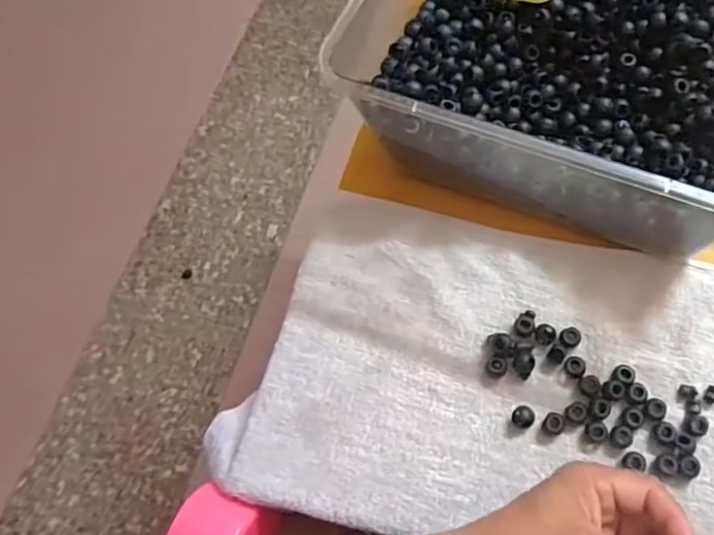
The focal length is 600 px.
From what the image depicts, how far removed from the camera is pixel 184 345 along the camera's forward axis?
40.37 inches

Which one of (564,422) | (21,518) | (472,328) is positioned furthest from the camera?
(21,518)

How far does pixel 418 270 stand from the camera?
0.464 metres

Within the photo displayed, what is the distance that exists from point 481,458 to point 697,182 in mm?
244

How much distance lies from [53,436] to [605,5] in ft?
3.124

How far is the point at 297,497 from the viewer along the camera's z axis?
426mm

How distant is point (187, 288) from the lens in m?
1.055

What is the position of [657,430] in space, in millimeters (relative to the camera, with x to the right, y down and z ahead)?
(203, 112, 382)

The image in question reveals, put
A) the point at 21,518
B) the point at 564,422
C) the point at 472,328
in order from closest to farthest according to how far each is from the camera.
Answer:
1. the point at 564,422
2. the point at 472,328
3. the point at 21,518

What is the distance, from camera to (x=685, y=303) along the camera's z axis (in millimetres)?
410

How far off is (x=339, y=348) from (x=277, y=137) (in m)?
0.746

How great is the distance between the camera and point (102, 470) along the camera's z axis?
0.964 metres

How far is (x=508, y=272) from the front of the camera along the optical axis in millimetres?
451

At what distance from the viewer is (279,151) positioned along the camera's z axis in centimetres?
112.0

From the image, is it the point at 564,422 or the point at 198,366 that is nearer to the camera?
the point at 564,422

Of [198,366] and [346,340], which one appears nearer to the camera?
[346,340]

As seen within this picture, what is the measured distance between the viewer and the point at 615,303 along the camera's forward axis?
1.384 feet

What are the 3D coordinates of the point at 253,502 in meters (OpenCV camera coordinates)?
(-0.065, 0.157, 0.435)

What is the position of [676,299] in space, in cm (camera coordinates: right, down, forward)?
(23.8, 2.5, 41.3)

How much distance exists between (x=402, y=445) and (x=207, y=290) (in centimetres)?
68.6

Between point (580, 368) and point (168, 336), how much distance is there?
2.529ft

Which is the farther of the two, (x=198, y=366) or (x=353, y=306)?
(x=198, y=366)

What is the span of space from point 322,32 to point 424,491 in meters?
1.056
